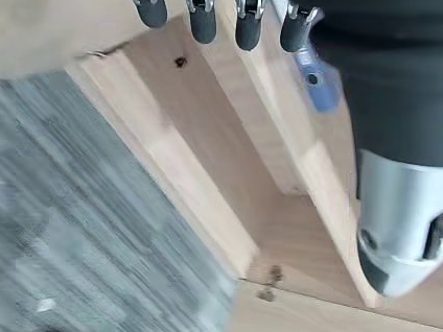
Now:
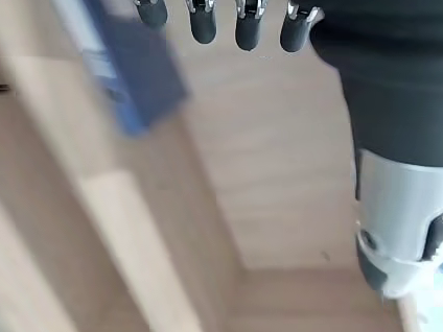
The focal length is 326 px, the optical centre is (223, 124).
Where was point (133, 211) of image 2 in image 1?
[331, 173]
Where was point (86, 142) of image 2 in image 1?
[301, 129]
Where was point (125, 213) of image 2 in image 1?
[328, 177]
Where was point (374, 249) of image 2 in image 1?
on the gripper
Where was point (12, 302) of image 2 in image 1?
[217, 221]
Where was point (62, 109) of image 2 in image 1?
[286, 107]
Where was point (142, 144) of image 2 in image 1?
[331, 114]
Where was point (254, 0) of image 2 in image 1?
on the gripper
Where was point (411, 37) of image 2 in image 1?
on the gripper
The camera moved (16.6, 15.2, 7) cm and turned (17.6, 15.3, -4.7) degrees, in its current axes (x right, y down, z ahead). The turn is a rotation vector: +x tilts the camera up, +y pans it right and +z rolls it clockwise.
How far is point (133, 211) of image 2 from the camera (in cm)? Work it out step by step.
In image 1: (331, 173)
Lens distortion: small
With the camera's turn undone = (331, 173) rotated by (-17.6, -15.3, 4.7) degrees = (237, 285)
Shift in x = 237 - 133 = 104 px
Pixels from centre = 237 - 223 = 14 px
Depth = (focal length * move right - pixels from centre * move ahead) / shift = (326 * 16.6 - 14 * 7) / 104 = (5411.6 - 98) / 104 = 5313.6 / 104 = 51.1 cm
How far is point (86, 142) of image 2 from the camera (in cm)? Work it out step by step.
In image 1: (301, 129)
Lens distortion: small
With the camera's turn undone = (301, 129) rotated by (-17.6, -15.3, 4.7) degrees = (209, 235)
Shift in x = 209 - 86 = 123 px
Pixels from centre = 209 - 223 = -14 px
Depth = (focal length * move right - pixels from centre * move ahead) / shift = (326 * 16.6 - (-14) * 7) / 123 = (5411.6 - (-98)) / 123 = 5509.6 / 123 = 44.8 cm
